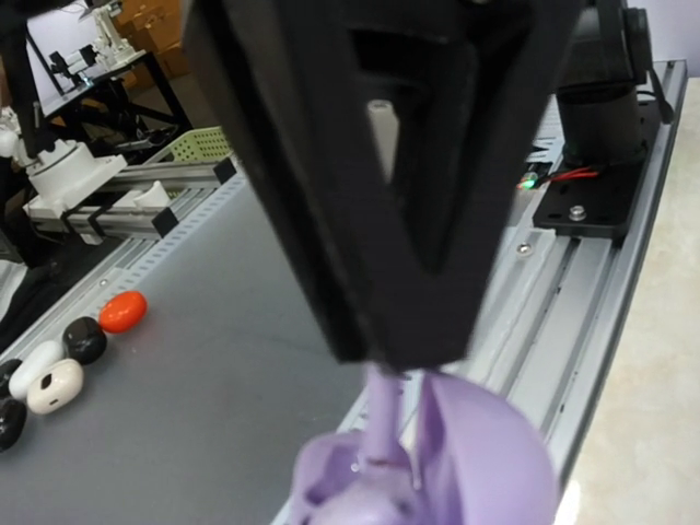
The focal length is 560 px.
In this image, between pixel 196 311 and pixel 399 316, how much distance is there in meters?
0.427

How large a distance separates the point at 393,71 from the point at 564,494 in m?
0.212

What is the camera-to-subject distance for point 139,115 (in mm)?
3528

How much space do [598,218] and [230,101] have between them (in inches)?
12.91

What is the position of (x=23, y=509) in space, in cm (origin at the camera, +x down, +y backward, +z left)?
(18.0, -35.6, 23.5)

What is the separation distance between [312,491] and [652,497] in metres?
0.196

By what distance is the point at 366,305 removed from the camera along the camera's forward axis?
3.23 inches

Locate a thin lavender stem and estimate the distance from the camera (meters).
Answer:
[383, 421], 0.091 meters

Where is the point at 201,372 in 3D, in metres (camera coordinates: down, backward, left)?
(0.082, -0.410, 0.108)

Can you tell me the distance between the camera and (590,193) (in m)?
0.390

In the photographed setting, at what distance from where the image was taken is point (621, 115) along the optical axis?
0.378 m

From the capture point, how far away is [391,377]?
0.088 metres

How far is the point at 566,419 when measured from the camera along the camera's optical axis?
0.267m

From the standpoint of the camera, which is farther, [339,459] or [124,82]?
[124,82]

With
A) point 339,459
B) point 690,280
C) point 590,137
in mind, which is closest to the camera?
point 339,459

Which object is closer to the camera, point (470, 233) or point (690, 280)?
point (470, 233)

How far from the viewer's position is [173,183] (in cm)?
77.6

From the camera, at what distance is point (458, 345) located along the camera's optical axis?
0.087 m
